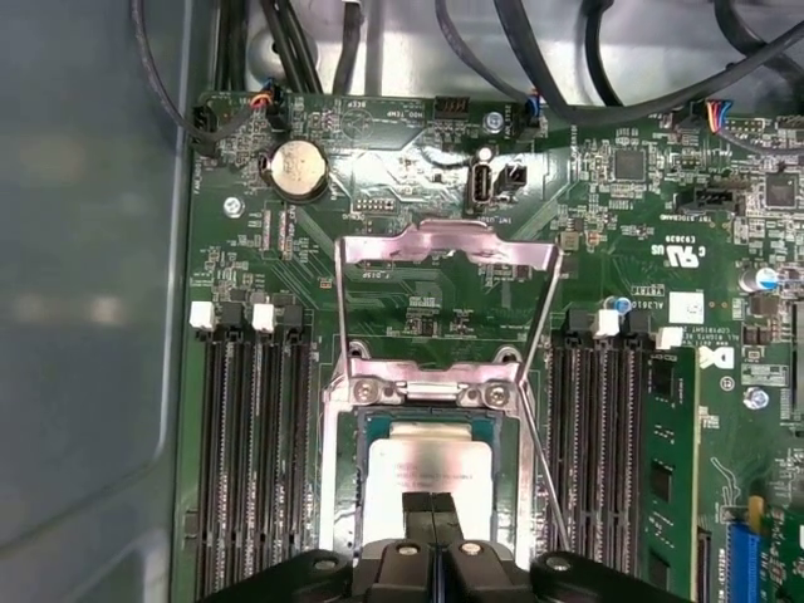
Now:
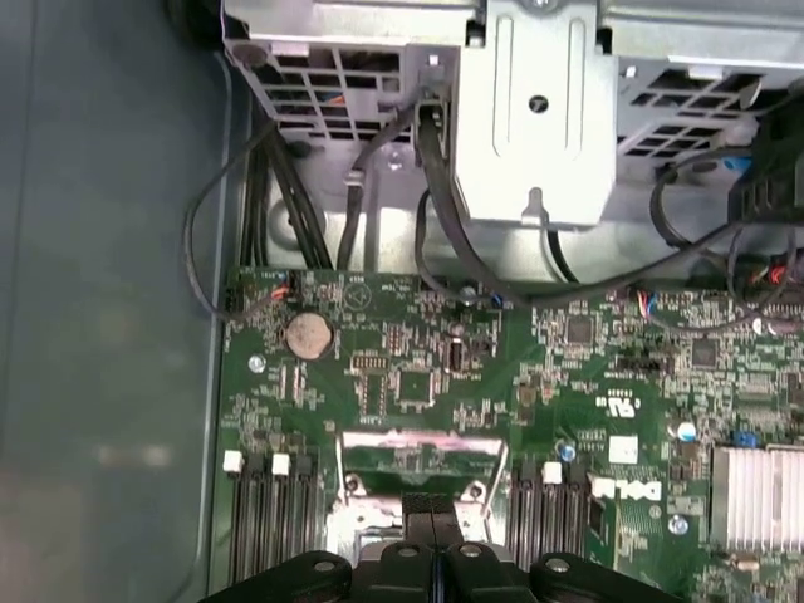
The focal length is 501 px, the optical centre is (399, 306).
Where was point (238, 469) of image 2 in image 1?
[209, 325]
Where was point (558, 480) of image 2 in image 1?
[615, 331]
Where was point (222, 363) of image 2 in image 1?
[191, 209]
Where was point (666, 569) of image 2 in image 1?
[743, 454]
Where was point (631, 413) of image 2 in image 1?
[694, 263]
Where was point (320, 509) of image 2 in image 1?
[315, 386]
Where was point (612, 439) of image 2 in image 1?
[672, 294]
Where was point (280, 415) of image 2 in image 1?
[264, 270]
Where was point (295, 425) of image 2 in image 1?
[283, 282]
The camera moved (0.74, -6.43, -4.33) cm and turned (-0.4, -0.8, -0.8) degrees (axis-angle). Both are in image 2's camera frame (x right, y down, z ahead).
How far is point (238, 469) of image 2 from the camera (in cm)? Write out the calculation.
Match in image 1: (209, 325)
Lens distortion: small
With the camera's turn undone = (209, 325) rotated by (0.4, 0.8, 0.8) degrees = (217, 319)
Parallax in y = 319 − 469 = -150 px
Pixels from centre = 319 − 306 = 13 px
Depth = (focal length × move down − pixels from centre × move ahead) ÷ parallax = (501 × (-6.43) − 13 × (-4.33)) ÷ (-150) = (-3221.43 − (-56.29)) ÷ (-150) = -3165.14 ÷ (-150) = 21.1 cm
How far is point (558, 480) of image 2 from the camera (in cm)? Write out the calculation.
Match in image 1: (615, 331)
Lens distortion: small
With the camera's turn undone = (615, 331) rotated by (0.4, 0.8, 0.8) degrees = (623, 331)
Parallax in y = 331 − 480 = -149 px
Pixels from centre = 331 − 306 = 25 px
Depth = (focal length × move down − pixels from centre × move ahead) ÷ parallax = (501 × (-6.43) − 25 × (-4.33)) ÷ (-149) = (-3221.43 − (-108.25)) ÷ (-149) = -3113.18 ÷ (-149) = 20.9 cm
